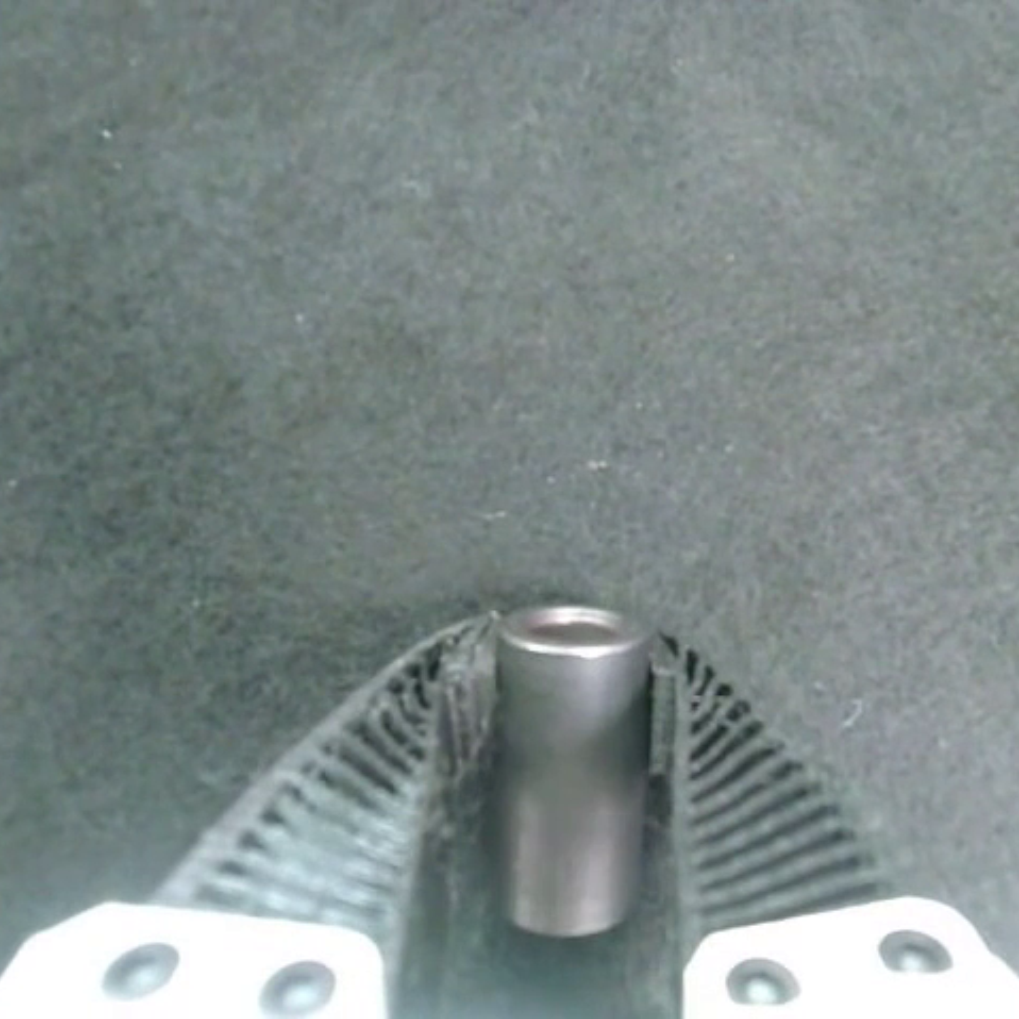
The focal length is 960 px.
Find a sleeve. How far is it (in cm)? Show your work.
Pixel: (569, 786)
Endpoints: (575, 607), (575, 934)
Apparent span = 934 - 607 = 327 px
Real span ≈ 3.7 cm
Distance from the camera = focal length · real span / apparent span = 960 · 3.7 / 327 = 10.9 cm
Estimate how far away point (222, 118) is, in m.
0.148
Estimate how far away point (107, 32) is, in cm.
15.2
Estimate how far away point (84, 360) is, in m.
0.145
